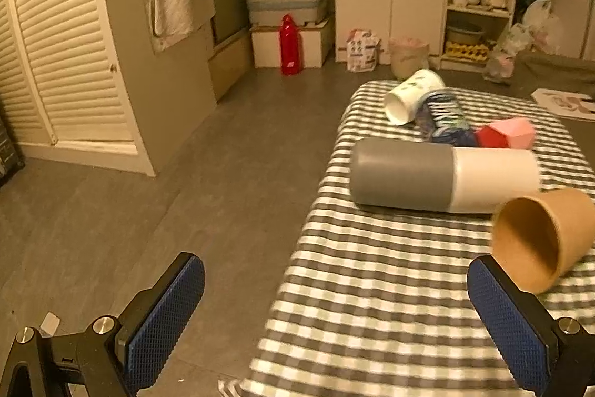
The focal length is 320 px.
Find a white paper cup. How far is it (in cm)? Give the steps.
Location: (400, 102)
Endpoints: (387, 119), (434, 72)
Size in pixels = sqrt((434 - 387)**2 + (119 - 72)**2) = 66 px
Physical size ~ 10.4 cm
Depth = focal length * physical size / size in pixels = 320 * 10.4 / 66 = 50.4 cm
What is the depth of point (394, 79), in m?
1.89
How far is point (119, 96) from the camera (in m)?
0.97
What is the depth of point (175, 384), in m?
0.58
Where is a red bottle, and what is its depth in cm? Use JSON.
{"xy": [289, 36], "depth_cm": 185.4}
